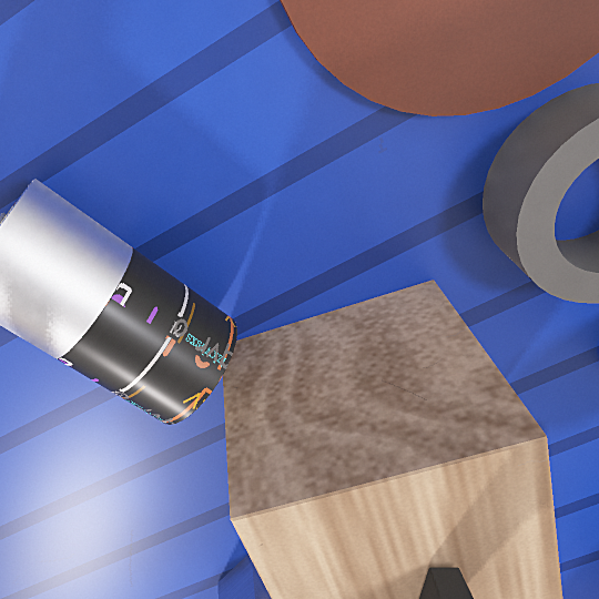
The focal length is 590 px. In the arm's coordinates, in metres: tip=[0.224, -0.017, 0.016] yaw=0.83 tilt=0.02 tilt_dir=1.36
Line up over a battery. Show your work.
Battery: pixel (98, 306)
Going straight down, the gripper lands at: (205, 405)
Error right in the image ≈ -0.024 m
Error up in the image ≈ 0.055 m
Image right, in the arm's axes = (cos(yaw), sin(yaw)) = (cos(0.83), sin(0.83)) = (0.675, 0.738)
Image up, in the arm's axes = (-sin(yaw), cos(yaw)) = (-0.738, 0.675)
Move = error right × image right + error up × image up = -0.024 × (0.675, 0.738) + 0.055 × (-0.738, 0.675) = (-0.057, 0.019) m
Goal = tip + move = (0.224, -0.017) + (-0.057, 0.019) = (0.167, 0.002) m
Distance to move = √((-0.057)² + 0.019²) = 0.060 m
Already lined up (within 0.02 m)? 0.060 ≥ 0.02, so no
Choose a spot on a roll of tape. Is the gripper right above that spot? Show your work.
Roll of tape: pixel (540, 186)
Going straight down, the gripper lands at: (205, 405)
Error right in the image ≈ 0.073 m
Error up in the image ≈ 0.079 m
Image right, in the arm's axes = (cos(yaw), sin(yaw)) = (cos(0.83), sin(0.83)) = (0.675, 0.738)
Image up, in the arm's axes = (-sin(yaw), cos(yaw)) = (-0.738, 0.675)
Move = error right × image right + error up × image up = 0.073 × (0.675, 0.738) + 0.079 × (-0.738, 0.675) = (-0.009, 0.107) m
Goal = tip + move = (0.224, -0.017) + (-0.009, 0.107) = (0.215, 0.090) m
Distance to move = √((-0.009)² + 0.107²) = 0.107 m
Lined up (within 0.02 m)? 0.107 ≥ 0.02, so no
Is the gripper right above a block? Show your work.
Block: pixel (386, 457)
Going straight down, the gripper lands at: (205, 405)
Error right in the image ≈ 0.036 m
Error up in the image ≈ 0.035 m, after correcting for the viewing angle (in raw pixels, the point is below the landing spot)
Image right, in the arm's axes = (cos(yaw), sin(yaw)) = (cos(0.83), sin(0.83)) = (0.675, 0.738)
Image up, in the arm's axes = (-sin(yaw), cos(yaw)) = (-0.738, 0.675)
Move = error right × image right + error up × image up = 0.036 × (0.675, 0.738) + 0.035 × (-0.738, 0.675) = (-0.002, 0.050) m
Goal = tip + move = (0.224, -0.017) + (-0.002, 0.050) = (0.222, 0.033) m
Distance to move = √((-0.002)² + 0.050²) = 0.050 m
Lined up (within 0.02 m)? 0.050 ≥ 0.02, so no
